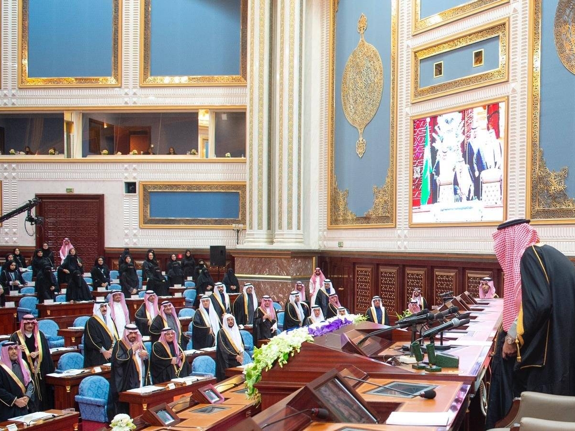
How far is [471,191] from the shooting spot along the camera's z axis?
1275 cm

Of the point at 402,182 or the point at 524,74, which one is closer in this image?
the point at 524,74

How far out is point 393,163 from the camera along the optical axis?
14846 mm

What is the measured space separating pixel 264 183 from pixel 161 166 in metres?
4.02

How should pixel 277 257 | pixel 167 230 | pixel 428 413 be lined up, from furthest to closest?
pixel 167 230
pixel 277 257
pixel 428 413

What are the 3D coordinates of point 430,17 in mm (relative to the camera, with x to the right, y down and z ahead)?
(3035, -4207, 13917)

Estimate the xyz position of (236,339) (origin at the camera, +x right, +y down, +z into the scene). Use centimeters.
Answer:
(-74, 179, 944)

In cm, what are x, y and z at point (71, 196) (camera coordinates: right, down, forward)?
(-655, -58, 1982)

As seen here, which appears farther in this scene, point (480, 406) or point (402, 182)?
point (402, 182)

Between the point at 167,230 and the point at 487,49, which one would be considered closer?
the point at 487,49

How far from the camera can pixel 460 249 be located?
13.0m

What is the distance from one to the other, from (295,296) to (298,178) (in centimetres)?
470

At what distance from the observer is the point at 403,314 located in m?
14.1

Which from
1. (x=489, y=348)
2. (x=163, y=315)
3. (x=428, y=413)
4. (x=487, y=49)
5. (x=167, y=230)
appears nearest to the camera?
(x=428, y=413)

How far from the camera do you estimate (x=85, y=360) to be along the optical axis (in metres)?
9.47

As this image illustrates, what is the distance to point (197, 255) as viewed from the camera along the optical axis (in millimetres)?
19310

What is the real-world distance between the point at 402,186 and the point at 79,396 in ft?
30.0

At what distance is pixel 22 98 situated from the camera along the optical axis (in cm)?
1999

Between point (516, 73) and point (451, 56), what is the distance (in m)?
1.88

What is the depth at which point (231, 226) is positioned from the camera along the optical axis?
62.6 ft

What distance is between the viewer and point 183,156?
19575 mm

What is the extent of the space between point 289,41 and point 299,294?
691 cm

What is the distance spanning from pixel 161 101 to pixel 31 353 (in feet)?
42.0
